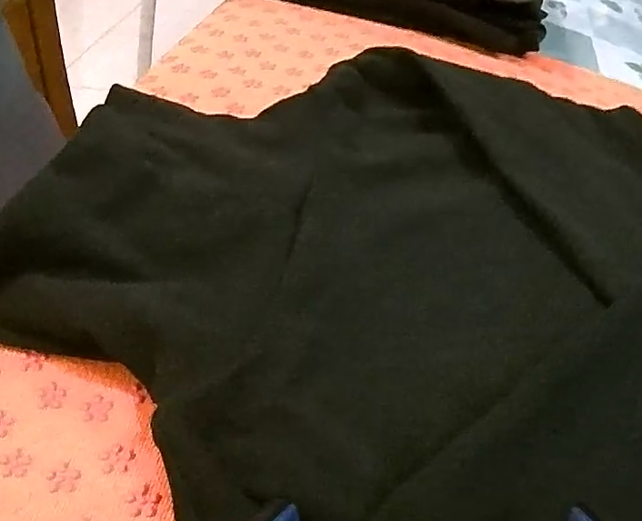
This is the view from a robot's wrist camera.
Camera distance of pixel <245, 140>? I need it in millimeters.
326 mm
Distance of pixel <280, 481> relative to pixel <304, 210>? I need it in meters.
0.128 m
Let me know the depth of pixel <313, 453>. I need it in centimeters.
20.7 cm
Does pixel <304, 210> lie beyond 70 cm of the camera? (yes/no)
no
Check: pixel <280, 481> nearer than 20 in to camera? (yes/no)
yes
